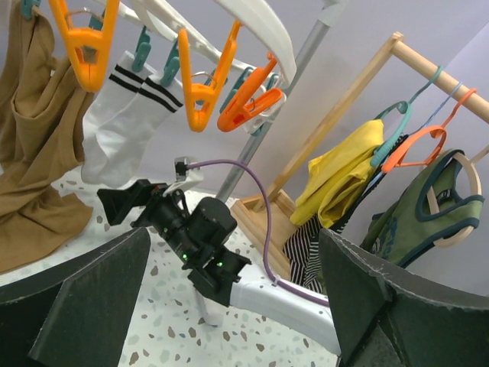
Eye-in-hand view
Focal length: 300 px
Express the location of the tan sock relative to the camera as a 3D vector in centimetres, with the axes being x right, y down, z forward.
(-31.1, -10.4, 44.1)
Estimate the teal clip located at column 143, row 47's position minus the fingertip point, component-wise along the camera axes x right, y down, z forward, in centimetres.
(-14.0, -21.7, 26.4)
